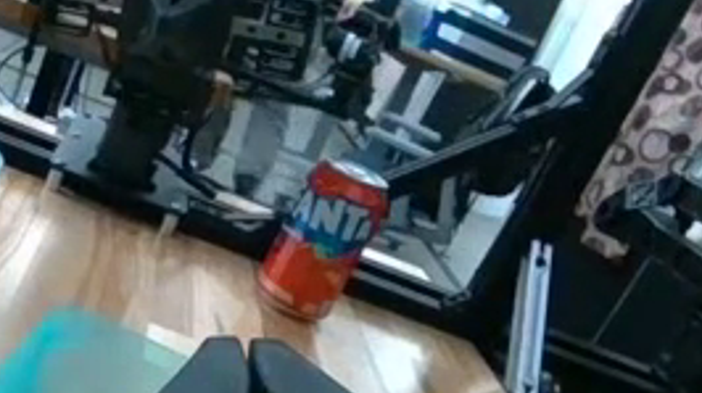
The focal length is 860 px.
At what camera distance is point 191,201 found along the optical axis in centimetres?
76.6

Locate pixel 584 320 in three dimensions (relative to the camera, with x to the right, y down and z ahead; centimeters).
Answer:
(86.7, 48.0, 349.8)

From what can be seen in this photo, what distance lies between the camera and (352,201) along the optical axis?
2.169 feet

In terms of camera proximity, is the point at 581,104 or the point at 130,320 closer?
the point at 130,320

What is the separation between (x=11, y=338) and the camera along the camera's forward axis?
45.4cm

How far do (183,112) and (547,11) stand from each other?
447.3 cm

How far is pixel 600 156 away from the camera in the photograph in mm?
801

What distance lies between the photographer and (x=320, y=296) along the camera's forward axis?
682mm

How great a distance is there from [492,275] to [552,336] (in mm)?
104

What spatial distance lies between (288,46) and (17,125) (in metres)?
0.33

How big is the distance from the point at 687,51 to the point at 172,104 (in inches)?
134.85

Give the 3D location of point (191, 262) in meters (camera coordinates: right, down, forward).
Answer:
(-0.132, 0.054, 0.696)

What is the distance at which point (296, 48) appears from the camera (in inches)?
23.31

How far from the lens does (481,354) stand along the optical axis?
818 millimetres

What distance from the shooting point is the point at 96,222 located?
68.2 cm

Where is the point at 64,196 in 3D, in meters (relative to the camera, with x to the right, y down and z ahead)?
(-0.246, -0.001, 0.709)

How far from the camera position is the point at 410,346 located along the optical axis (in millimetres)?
750

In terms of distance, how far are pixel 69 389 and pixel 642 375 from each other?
67.2 cm

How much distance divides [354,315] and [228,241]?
0.13m
